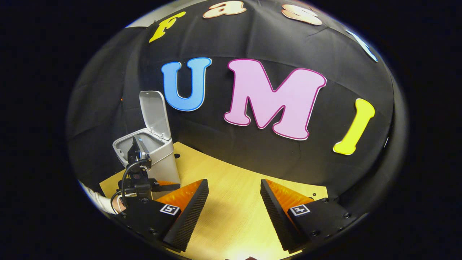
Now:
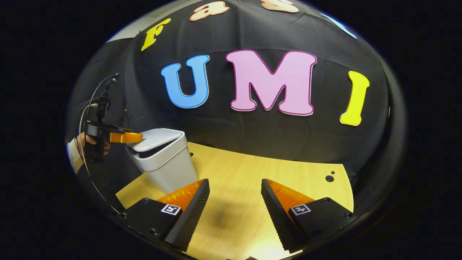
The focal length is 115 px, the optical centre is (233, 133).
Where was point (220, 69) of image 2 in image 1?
[220, 76]
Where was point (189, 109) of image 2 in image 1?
[182, 111]
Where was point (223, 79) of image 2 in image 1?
[221, 88]
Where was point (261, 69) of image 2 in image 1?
[263, 83]
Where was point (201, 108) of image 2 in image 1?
[194, 113]
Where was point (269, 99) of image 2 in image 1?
[265, 117]
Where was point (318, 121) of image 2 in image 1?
[310, 147]
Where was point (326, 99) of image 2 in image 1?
[325, 125]
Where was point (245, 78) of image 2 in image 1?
[244, 91]
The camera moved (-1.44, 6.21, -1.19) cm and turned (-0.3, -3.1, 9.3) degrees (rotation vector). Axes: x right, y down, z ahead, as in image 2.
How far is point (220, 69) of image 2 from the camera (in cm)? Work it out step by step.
Same point in image 1: (220, 76)
Lens distortion: too large to triangulate
Depth by eye ≈ 42.3 cm
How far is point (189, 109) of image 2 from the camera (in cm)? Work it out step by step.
Same point in image 1: (182, 111)
Lens distortion: too large to triangulate
Depth by eye ≈ 60.7 cm
